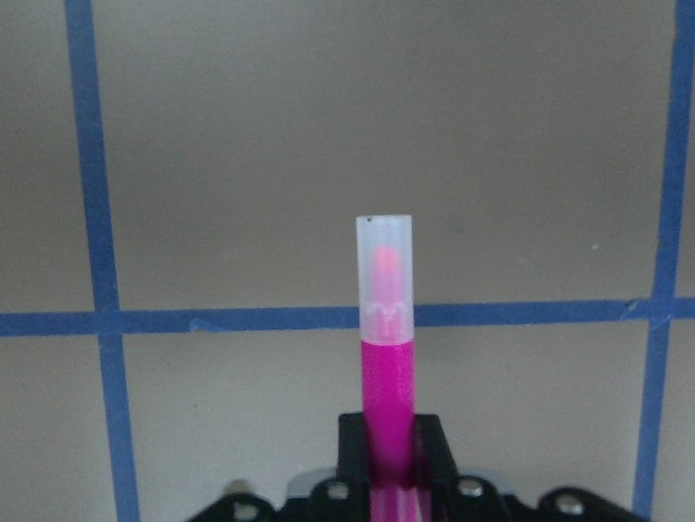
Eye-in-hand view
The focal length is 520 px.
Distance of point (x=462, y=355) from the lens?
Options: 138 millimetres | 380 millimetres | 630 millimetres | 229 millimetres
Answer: 229 millimetres
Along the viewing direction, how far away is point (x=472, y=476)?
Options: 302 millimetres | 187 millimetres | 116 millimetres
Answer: 116 millimetres
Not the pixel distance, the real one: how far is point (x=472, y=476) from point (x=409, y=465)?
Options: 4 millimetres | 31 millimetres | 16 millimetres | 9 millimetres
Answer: 31 millimetres
